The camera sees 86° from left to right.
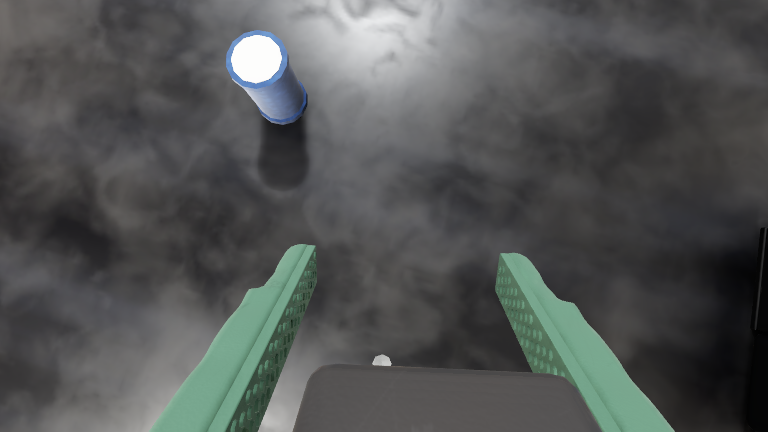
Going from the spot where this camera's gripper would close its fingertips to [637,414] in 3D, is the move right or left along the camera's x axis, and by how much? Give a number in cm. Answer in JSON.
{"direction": "right", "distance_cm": 4.3}

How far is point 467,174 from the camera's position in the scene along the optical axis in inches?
9.99

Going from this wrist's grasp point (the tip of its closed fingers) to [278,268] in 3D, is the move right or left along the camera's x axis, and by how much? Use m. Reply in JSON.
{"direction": "left", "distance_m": 0.046}

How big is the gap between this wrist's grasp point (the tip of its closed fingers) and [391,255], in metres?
0.081

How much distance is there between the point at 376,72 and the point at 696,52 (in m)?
0.204

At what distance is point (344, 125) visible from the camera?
259 millimetres

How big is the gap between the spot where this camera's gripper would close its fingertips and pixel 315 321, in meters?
0.100

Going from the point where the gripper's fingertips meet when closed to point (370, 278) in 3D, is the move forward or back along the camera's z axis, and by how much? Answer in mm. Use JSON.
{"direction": "forward", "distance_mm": 79}

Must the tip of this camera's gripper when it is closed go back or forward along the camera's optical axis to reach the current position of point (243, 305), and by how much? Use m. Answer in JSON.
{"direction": "back", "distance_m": 0.047}

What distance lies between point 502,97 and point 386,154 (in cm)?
8.2

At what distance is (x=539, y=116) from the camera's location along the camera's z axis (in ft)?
0.846

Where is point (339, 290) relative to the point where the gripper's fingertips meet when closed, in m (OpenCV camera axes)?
(-0.036, 0.024, 0.079)

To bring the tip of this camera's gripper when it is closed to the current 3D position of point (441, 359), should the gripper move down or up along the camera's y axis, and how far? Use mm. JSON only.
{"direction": "down", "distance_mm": 63}

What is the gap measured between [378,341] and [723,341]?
0.200m

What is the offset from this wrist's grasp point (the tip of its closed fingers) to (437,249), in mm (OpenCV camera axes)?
(23, -1, 81)

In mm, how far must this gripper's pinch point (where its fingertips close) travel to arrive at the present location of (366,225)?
87

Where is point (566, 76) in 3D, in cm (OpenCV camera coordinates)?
(11.6, -8.9, 26.1)

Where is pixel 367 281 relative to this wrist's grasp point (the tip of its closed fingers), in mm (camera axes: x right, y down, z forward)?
(-19, 18, 79)

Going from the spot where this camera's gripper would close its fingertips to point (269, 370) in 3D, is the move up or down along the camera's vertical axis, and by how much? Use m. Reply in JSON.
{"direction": "down", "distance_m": 0.019}

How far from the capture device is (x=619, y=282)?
24.4cm
